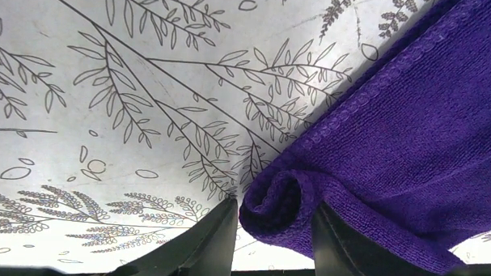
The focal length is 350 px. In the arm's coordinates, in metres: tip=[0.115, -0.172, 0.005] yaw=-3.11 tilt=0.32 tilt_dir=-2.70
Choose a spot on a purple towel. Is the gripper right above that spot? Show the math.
Purple towel: pixel (478, 115)
Spot straight below the gripper: (272, 205)
Error right in the picture ~ 0.086 m
Error up in the picture ~ 0.032 m
Picture right, in the arm's axes = (cos(yaw), sin(yaw)) = (cos(-3.11), sin(-3.11)) = (-1.000, -0.032)
Picture up, in the arm's axes = (-sin(yaw), cos(yaw)) = (0.032, -1.000)
Move = error right * picture right + error up * picture up = 0.086 * (-1.000, -0.032) + 0.032 * (0.032, -1.000) = (-0.085, -0.035) m
New position = tip + move = (0.115, -0.172) + (-0.085, -0.035) = (0.030, -0.207) m
Length of the move = sqrt((-0.085)**2 + (-0.035)**2) = 0.092 m
Lined up (within 0.02 m)? 0.092 >= 0.02, so no
